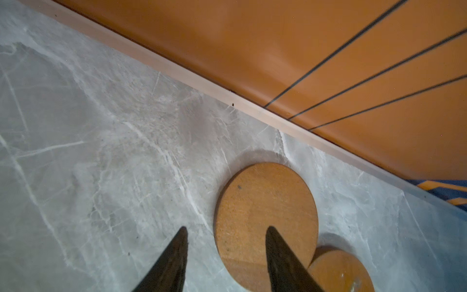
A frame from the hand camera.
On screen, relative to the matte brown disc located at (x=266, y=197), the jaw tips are lower.
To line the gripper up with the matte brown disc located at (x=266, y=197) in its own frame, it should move 1.6 inches to the right and 1.1 inches down.
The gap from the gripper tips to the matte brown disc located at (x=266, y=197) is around 3.0 inches.
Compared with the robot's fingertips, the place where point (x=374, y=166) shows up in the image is higher.
